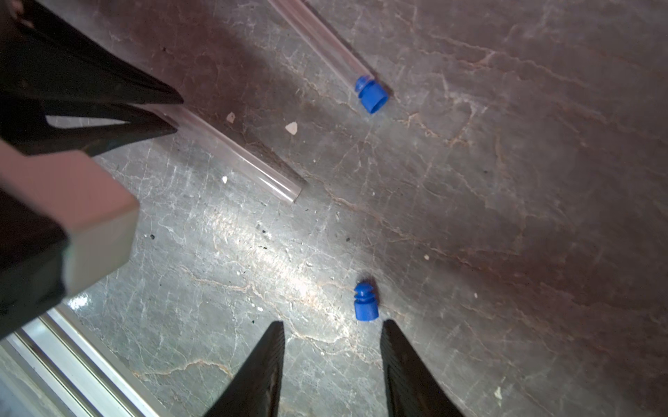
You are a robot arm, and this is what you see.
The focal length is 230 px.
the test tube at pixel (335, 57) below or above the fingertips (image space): above
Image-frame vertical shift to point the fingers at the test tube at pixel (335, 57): up
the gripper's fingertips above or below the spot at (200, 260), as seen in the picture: below
